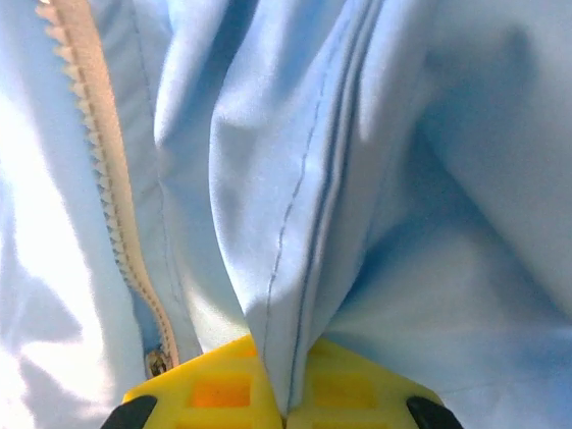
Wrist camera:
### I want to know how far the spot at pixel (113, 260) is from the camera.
113 millimetres

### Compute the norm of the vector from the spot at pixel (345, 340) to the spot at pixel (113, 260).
67 millimetres

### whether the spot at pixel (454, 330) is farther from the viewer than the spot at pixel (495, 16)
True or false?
True

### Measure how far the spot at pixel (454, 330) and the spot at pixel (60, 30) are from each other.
116 millimetres

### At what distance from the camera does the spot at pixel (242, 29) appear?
80 millimetres

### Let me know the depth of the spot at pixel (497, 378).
102 millimetres

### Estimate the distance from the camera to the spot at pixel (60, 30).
87 millimetres

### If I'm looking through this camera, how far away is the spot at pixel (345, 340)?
97 millimetres

